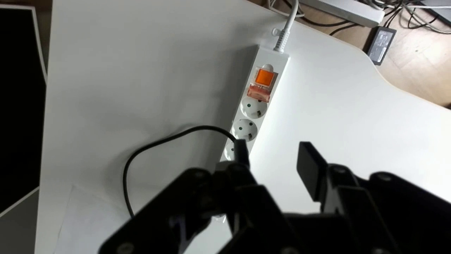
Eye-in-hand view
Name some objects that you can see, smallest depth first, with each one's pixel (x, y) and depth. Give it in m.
1. white power strip: [268, 67]; 0.372 m
2. white paper sheet: [89, 220]; 0.611 m
3. black power adapter: [380, 39]; 1.021 m
4. black monitor: [23, 82]; 1.044 m

